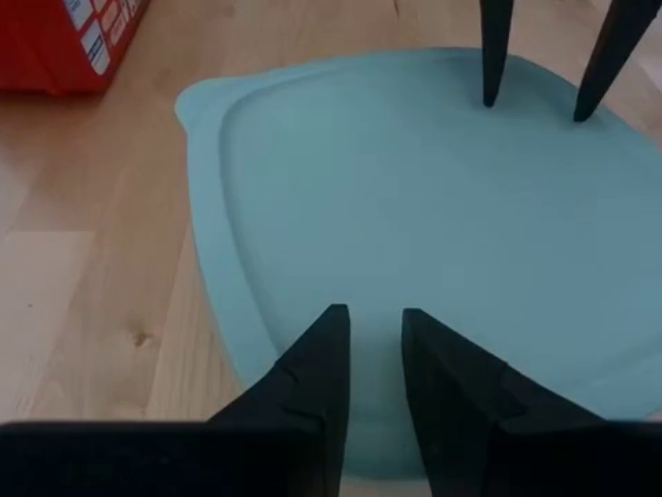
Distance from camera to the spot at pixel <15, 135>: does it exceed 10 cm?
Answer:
yes
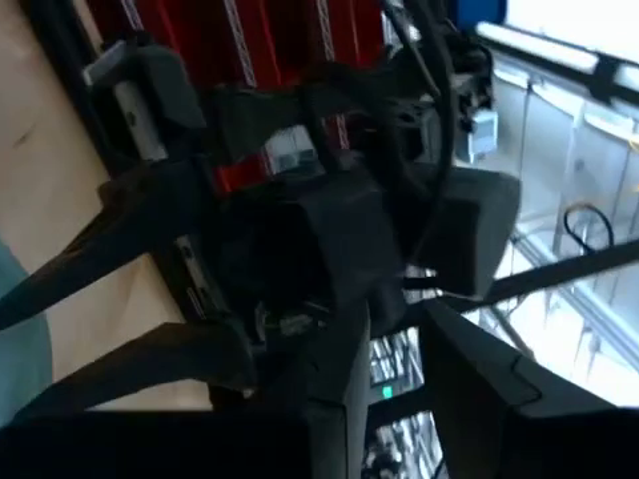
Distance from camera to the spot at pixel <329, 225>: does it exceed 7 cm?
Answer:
yes
